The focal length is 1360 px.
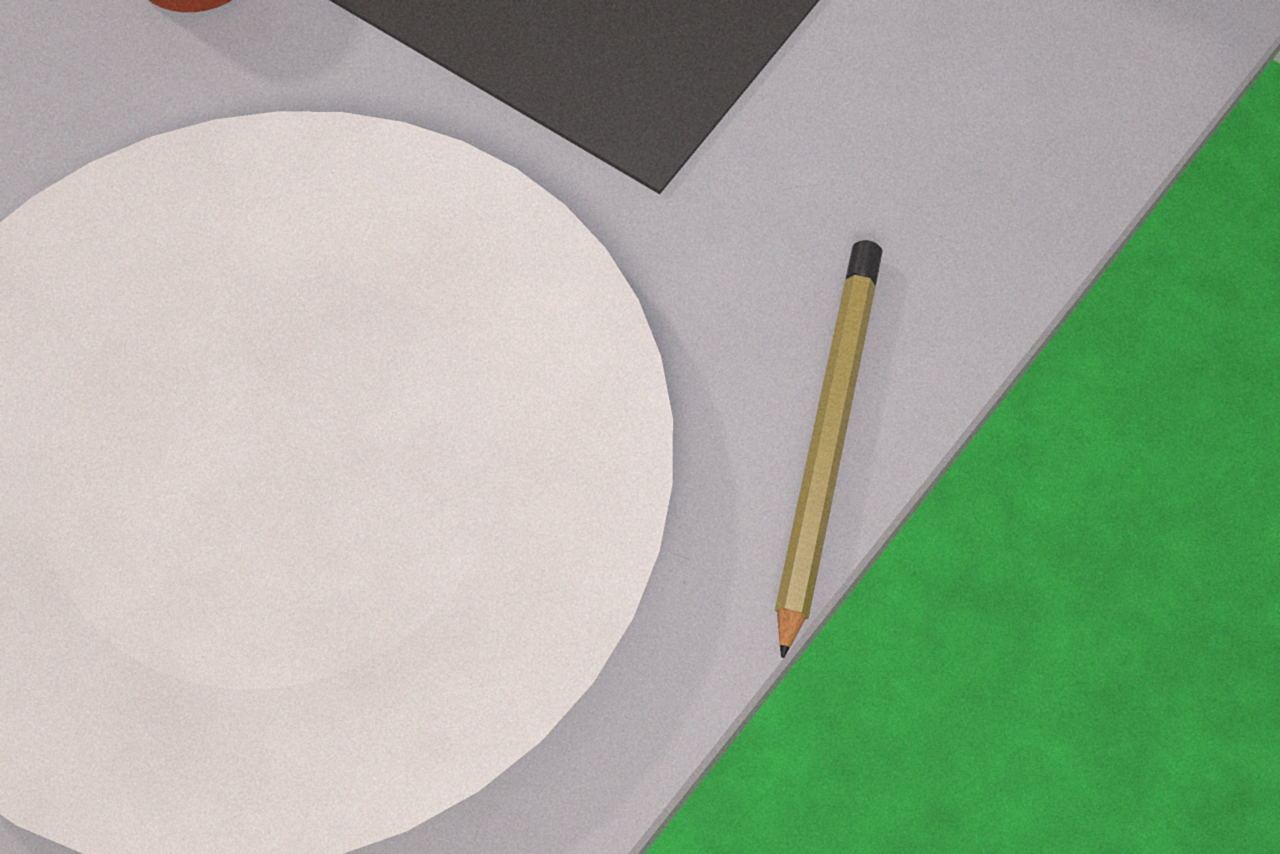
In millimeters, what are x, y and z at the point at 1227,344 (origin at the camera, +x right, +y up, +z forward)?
(644, 90, 1491)

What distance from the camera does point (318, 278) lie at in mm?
465

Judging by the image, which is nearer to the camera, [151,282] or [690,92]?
[151,282]

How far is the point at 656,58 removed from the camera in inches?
19.94

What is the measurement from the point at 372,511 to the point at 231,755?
85 millimetres

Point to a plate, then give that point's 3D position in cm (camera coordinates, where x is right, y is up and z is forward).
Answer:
(307, 484), at (-10.6, -1.8, 43.4)

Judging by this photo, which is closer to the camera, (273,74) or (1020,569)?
(273,74)

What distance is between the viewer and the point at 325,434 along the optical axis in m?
0.441

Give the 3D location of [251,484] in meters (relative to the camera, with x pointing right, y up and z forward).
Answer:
(-0.124, -0.018, 0.434)

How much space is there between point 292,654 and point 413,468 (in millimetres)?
69

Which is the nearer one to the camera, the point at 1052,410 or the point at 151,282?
the point at 151,282

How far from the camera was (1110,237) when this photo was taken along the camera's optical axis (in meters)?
0.478

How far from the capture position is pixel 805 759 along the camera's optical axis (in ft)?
4.278

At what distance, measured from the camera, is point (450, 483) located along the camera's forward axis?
43.5 centimetres

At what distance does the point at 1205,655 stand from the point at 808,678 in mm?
395

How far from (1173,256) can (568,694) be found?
1330 millimetres

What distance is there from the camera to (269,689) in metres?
0.407

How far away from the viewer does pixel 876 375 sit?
0.456m
